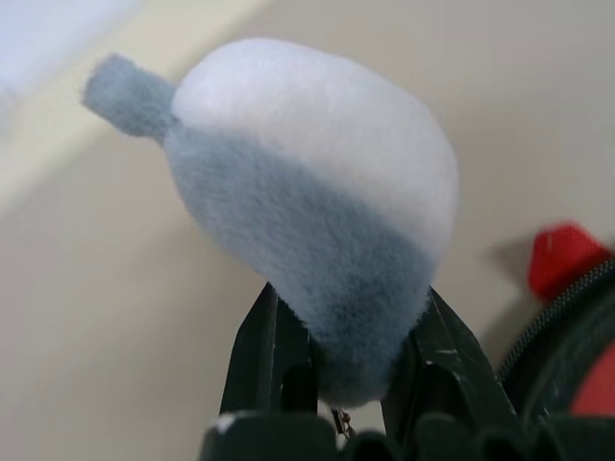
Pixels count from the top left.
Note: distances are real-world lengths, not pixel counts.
[INFO] Euclidean pixel (x=555, y=326)–pixel (x=362, y=79): 9 cm.
[INFO] fluffy white-and-grey pom-pom pixel: (x=317, y=193)
[INFO] pixel (x=588, y=240) depth value: 12 cm.
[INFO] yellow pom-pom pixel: No yellow pom-pom in view.
